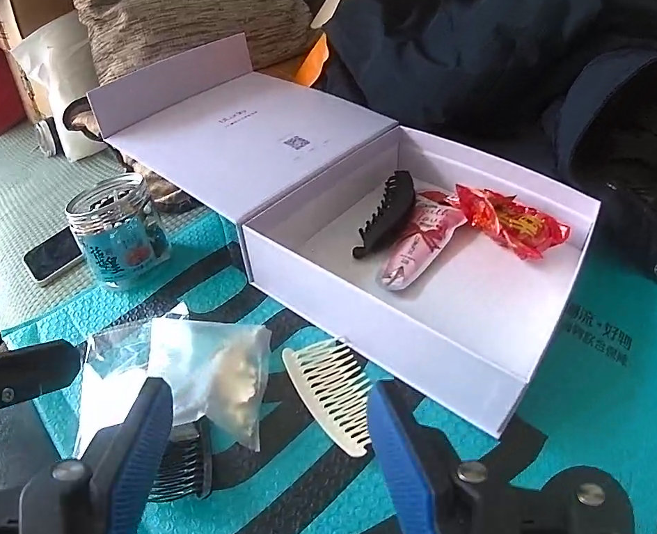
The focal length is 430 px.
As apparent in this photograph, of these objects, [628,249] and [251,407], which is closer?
[251,407]

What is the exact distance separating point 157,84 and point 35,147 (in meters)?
0.41

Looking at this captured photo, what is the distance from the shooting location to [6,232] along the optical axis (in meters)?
0.44

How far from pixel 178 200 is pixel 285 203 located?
16.8 centimetres

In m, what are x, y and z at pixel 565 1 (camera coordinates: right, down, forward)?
(0.228, -0.241, 0.293)

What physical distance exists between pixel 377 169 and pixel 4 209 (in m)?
0.52

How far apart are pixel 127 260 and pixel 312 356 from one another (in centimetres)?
17.4

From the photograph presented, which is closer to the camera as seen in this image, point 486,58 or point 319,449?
point 319,449

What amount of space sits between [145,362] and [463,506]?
0.861 ft

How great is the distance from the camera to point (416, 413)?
25.7cm

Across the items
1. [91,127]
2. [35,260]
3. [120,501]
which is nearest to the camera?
[120,501]

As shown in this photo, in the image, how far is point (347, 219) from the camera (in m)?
0.40

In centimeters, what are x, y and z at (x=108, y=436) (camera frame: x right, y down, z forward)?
(-4.9, 4.0, 8.3)

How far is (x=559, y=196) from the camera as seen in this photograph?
0.35 meters

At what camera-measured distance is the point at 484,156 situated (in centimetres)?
38.7

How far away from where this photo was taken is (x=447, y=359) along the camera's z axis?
0.772ft

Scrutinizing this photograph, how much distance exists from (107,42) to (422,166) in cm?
41.0

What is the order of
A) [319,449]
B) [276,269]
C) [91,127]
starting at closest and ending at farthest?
1. [319,449]
2. [276,269]
3. [91,127]

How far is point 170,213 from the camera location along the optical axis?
44.1cm

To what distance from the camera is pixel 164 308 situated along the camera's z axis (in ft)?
1.07

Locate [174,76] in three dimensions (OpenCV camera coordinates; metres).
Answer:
(-0.173, -0.224, 0.440)

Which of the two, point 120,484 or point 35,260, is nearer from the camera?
point 120,484

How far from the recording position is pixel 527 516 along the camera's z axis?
7.0cm
